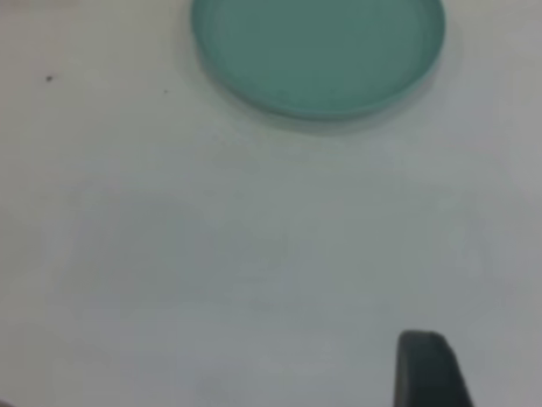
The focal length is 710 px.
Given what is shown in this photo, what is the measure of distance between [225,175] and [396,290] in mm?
147

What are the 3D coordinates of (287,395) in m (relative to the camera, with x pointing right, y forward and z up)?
(0.010, 0.432, -0.117)

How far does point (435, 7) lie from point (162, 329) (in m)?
0.340

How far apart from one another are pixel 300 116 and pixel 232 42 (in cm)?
9.0

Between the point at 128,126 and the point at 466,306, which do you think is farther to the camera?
the point at 128,126

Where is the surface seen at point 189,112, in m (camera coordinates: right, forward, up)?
(-0.063, 0.544, 0.070)

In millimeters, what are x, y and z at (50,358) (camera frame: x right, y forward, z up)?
(-137, 443, -97)

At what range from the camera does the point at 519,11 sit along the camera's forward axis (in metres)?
0.601

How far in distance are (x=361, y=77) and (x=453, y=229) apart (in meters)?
0.143

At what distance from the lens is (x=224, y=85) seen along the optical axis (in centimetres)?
55.4

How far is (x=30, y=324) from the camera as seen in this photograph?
1.492 feet

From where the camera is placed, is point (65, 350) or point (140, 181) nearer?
point (65, 350)

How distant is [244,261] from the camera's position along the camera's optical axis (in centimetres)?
47.9

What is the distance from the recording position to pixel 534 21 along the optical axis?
1.953ft

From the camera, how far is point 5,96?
21.63 inches

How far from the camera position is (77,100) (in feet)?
1.798

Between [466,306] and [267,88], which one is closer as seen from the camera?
[466,306]

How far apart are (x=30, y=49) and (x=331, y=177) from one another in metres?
0.267

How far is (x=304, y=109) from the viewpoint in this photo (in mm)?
539

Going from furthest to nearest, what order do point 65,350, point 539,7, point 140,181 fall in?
point 539,7 > point 140,181 > point 65,350

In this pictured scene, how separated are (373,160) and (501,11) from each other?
0.191 metres

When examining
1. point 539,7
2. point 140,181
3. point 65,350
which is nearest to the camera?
point 65,350

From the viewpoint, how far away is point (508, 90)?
1.827 feet
